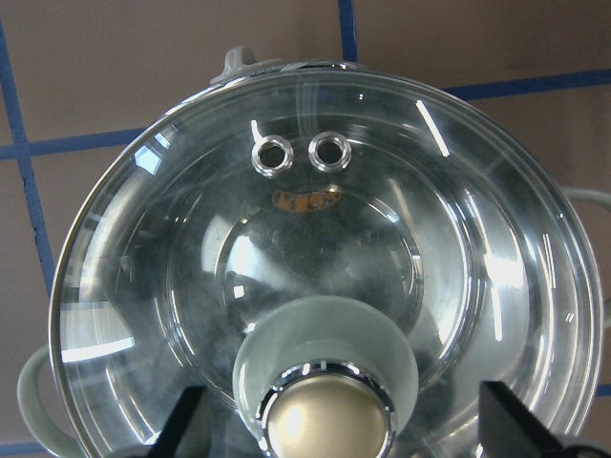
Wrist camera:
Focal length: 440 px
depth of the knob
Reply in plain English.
Roughly 5.4 inches.
